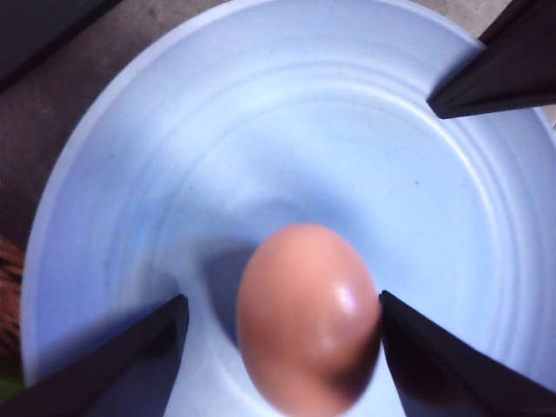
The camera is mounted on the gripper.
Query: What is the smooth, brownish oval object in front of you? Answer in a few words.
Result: A brown egg
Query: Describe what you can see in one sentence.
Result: A brown egg sits on a round, pale blue plate between the dark fingers of a gripper, with another dark pointed object reaching over the plate's edge.
Query: If I'm looking through this camera, how far away is the plate at pixel (304, 130)? Use cm.
Result: 15.5 centimetres
Query: Who's farther from the camera here, pixel (424, 277) or the egg at pixel (304, 322)?
Result: pixel (424, 277)
Query: Pixel (383, 186) and pixel (317, 18): which is further from the camera?
Result: pixel (383, 186)
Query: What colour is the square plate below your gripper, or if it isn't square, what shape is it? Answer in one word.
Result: Round
